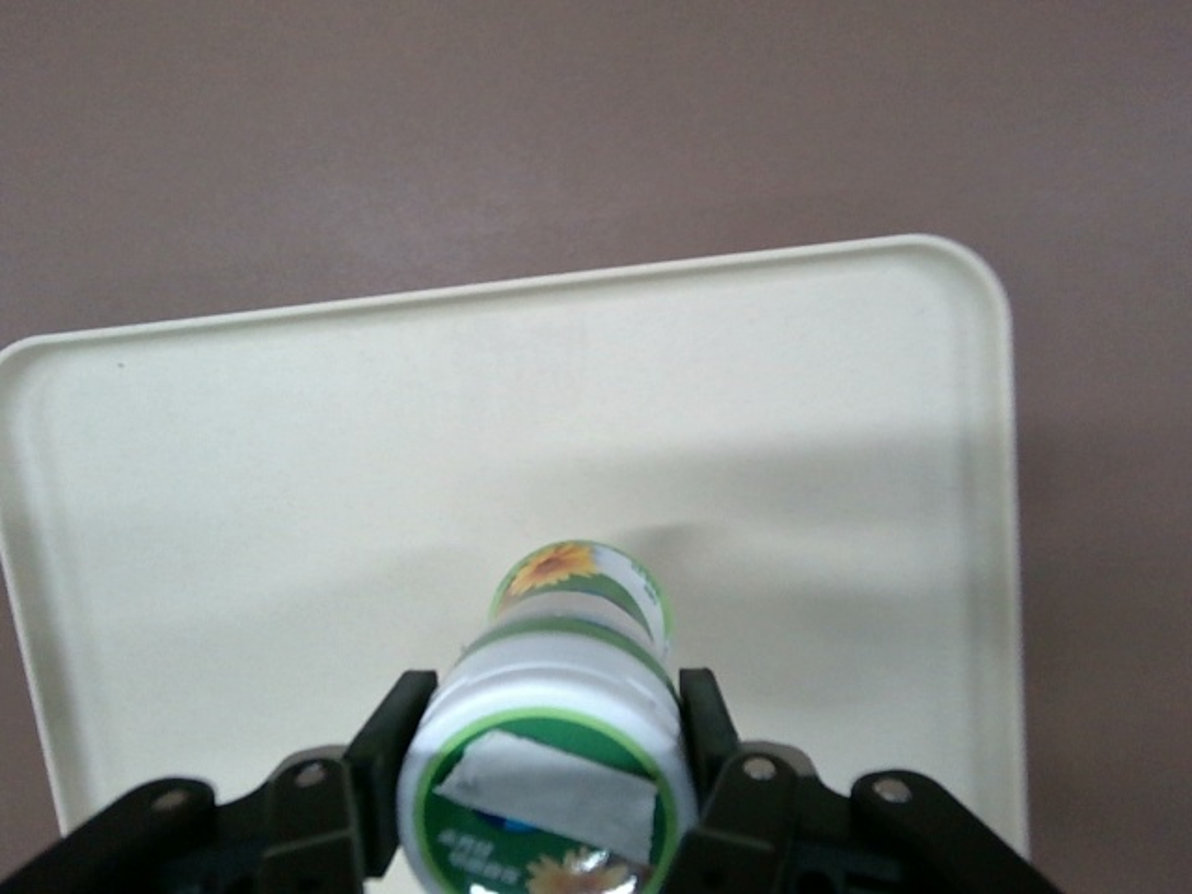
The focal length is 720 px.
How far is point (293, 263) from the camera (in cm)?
27.0
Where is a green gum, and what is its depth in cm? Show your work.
Pixel: (554, 716)
Opposite edges: (423, 717), (678, 717)
Size in pixels = 678 − 423 = 255 px
Physical size ≈ 4.5 cm
Distance = focal length × physical size / size in pixels = 720 × 4.5 / 255 = 12.7 cm
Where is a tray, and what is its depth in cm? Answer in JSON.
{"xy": [282, 468], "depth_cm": 27.8}
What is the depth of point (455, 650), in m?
0.285
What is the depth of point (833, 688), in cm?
27.9
